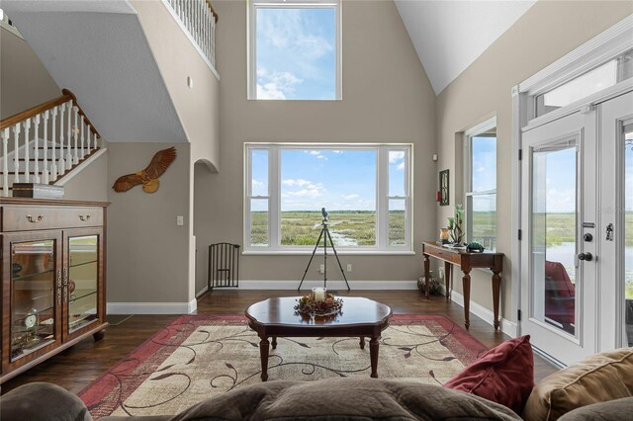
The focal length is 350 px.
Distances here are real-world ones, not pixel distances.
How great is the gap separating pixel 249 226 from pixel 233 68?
2459 mm

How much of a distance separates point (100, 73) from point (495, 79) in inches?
159

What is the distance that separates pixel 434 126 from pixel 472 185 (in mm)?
1348

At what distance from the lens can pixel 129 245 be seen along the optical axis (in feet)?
13.8

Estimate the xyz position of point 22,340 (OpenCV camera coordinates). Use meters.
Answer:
(-2.07, 0.92, 2.47)

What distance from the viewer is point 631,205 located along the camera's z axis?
7.20 ft

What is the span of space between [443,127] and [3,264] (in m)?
5.11

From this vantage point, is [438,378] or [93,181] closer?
[438,378]

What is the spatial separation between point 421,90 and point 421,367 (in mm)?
4197

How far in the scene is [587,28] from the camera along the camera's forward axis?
2451mm

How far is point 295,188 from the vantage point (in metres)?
5.61

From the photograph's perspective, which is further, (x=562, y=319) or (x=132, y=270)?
(x=132, y=270)

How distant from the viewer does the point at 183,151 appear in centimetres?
418

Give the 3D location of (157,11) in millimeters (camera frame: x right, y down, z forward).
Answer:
(-1547, -1942, 3422)

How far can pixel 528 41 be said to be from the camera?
3.12m

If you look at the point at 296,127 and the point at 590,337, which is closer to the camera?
the point at 590,337

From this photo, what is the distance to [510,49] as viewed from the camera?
3406 millimetres

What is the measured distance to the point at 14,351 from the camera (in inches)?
92.4

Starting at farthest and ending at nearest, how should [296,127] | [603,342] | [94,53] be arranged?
1. [296,127]
2. [94,53]
3. [603,342]

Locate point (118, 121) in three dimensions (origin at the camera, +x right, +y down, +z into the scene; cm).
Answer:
(-222, -100, 393)

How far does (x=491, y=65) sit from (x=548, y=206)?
1727 mm

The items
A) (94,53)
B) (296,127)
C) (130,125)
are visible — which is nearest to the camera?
(94,53)

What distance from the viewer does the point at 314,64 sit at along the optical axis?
5.58 m
